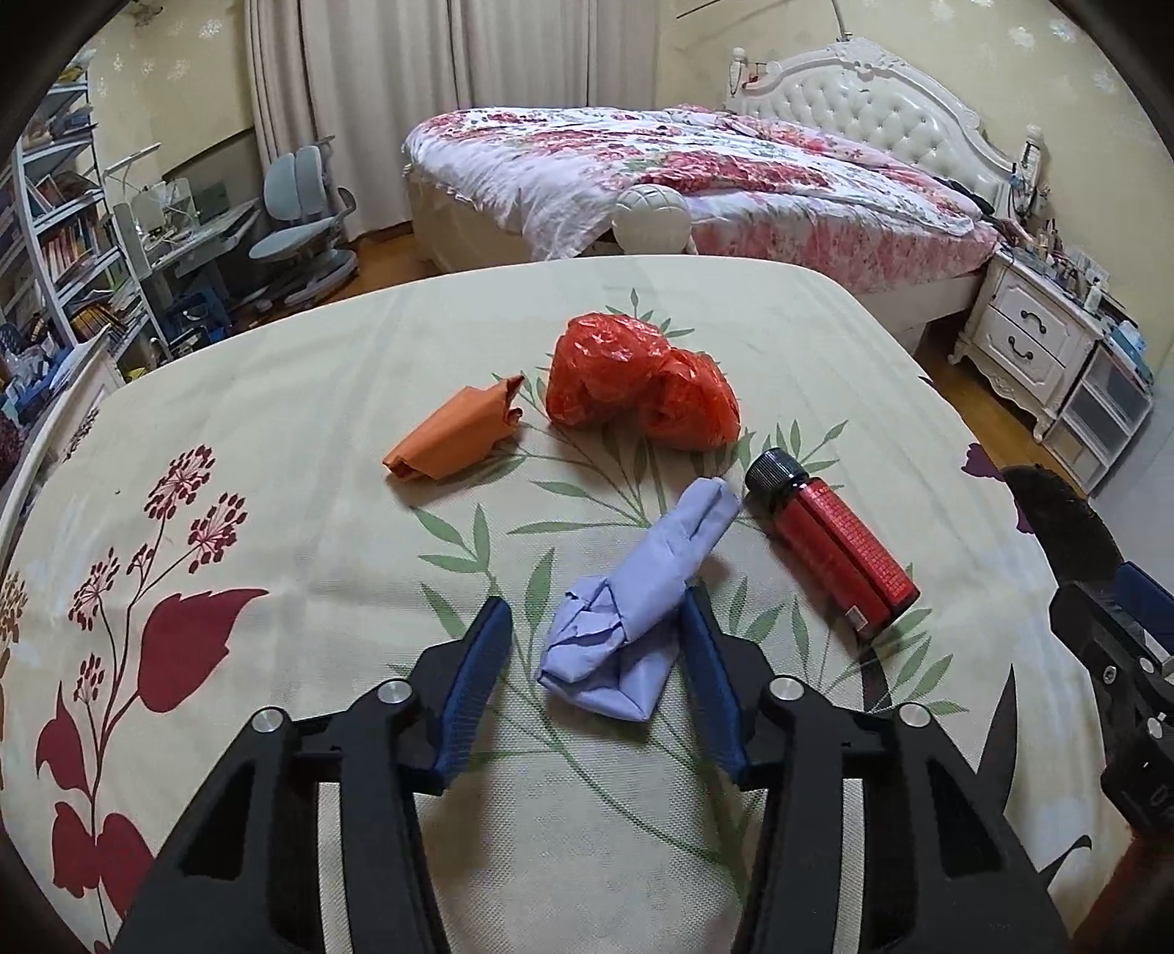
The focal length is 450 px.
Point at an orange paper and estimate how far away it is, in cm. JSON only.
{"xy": [456, 434], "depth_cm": 15.8}
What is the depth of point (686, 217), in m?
0.446
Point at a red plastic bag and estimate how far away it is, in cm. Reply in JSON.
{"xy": [639, 382], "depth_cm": 15.0}
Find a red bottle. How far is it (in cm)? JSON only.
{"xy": [837, 547], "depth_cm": 12.4}
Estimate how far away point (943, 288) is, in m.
0.987
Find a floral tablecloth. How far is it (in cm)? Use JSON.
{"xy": [294, 412], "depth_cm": 20.3}
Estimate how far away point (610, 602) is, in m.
0.114
